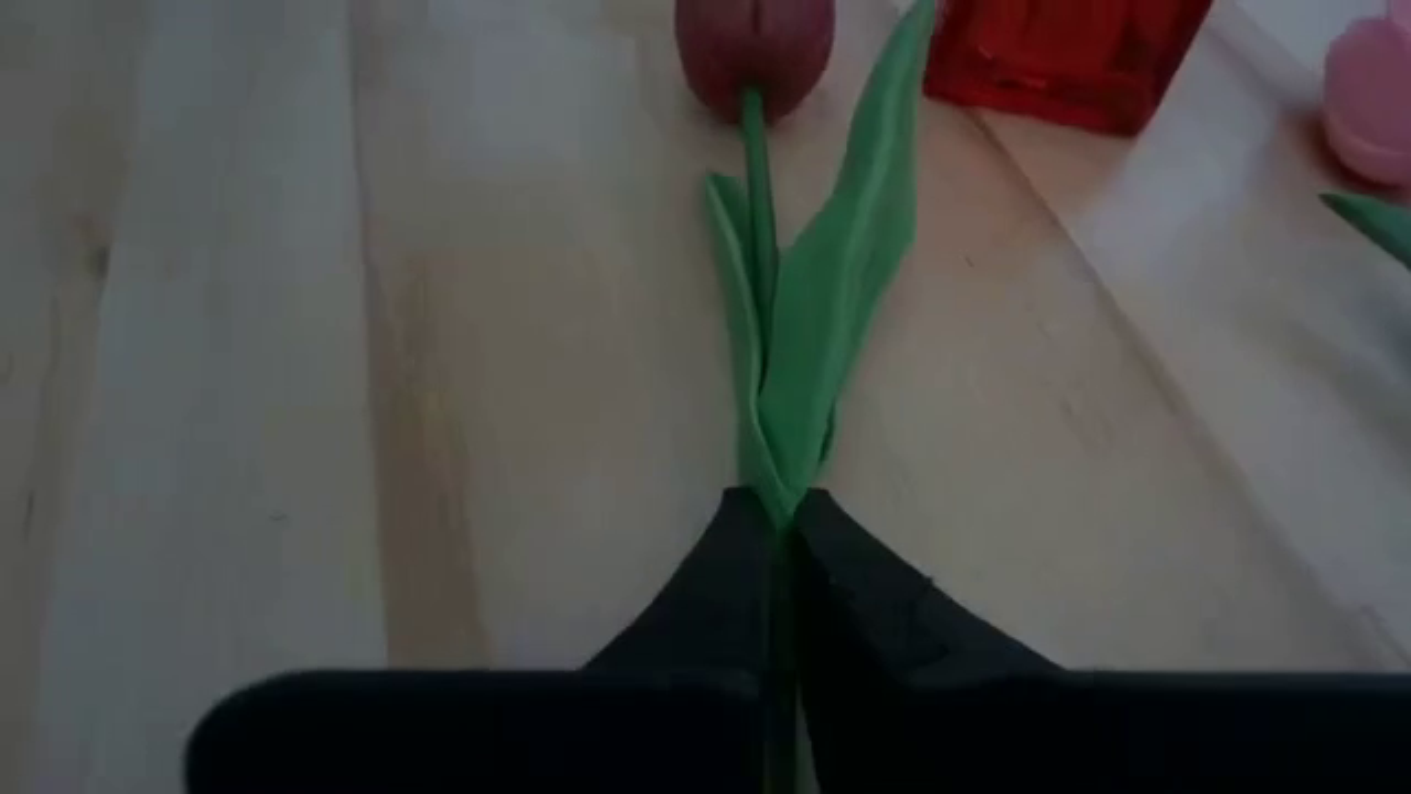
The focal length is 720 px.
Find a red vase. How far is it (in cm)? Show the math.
Position in the image: (1059, 47)
Edge pixels: (927, 69), (1176, 69)
Apparent span = 1176 - 927 = 249 px
True span ≈ 5.2 cm
Distance from the camera = focal length · true span / apparent span = 720 · 5.2 / 249 = 15.0 cm
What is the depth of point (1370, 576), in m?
0.102
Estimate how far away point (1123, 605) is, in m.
0.098
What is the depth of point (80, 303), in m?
0.116
